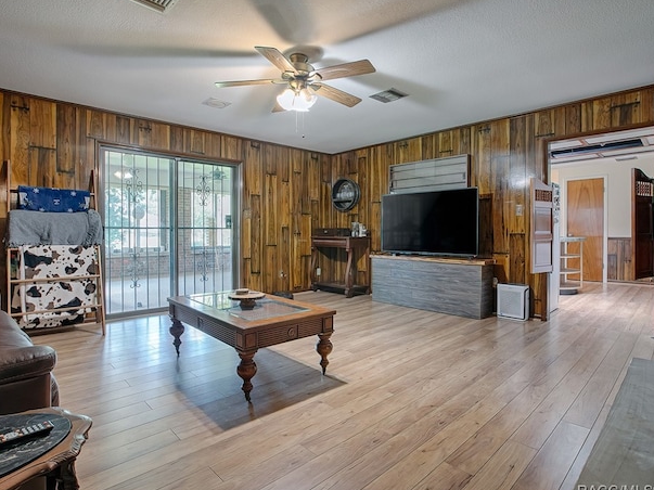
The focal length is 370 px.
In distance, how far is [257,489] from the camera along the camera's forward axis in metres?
1.55

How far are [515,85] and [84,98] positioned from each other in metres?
4.44

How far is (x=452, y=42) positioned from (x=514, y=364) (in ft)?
8.43

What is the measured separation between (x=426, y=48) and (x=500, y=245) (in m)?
2.89

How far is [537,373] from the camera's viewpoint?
2.81m

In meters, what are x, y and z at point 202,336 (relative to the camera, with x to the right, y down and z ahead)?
(-1.29, 0.95, 3.75)

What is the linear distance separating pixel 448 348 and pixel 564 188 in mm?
6808

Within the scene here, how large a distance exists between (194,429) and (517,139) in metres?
4.65

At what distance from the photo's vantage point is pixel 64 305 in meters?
3.74

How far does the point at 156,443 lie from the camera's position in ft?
6.13

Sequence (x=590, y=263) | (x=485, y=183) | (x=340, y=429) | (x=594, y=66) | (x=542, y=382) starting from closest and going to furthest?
(x=340, y=429), (x=542, y=382), (x=594, y=66), (x=485, y=183), (x=590, y=263)

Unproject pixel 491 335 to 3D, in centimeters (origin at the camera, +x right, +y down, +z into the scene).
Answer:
(171, 94, 383)

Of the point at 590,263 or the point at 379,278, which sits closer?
the point at 379,278

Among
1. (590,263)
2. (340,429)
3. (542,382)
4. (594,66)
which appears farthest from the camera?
(590,263)

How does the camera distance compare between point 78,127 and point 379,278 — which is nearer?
point 78,127

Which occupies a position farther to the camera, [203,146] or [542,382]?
[203,146]

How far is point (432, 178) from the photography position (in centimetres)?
540

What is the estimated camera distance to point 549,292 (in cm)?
460

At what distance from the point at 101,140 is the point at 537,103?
5036 millimetres

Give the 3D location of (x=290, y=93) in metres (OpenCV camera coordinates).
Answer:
(-0.30, -1.24, 2.99)

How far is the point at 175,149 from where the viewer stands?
4882 millimetres

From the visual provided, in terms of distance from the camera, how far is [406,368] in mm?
2907

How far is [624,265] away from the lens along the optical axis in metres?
7.55
